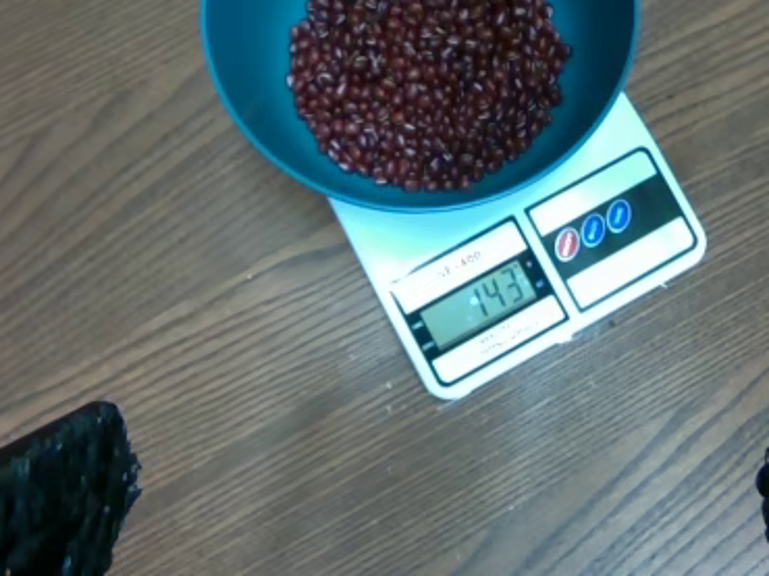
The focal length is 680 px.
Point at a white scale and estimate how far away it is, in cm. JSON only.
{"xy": [504, 273], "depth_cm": 32.1}
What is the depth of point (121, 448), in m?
0.094
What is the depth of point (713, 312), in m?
0.334
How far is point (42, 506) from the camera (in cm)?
7.7
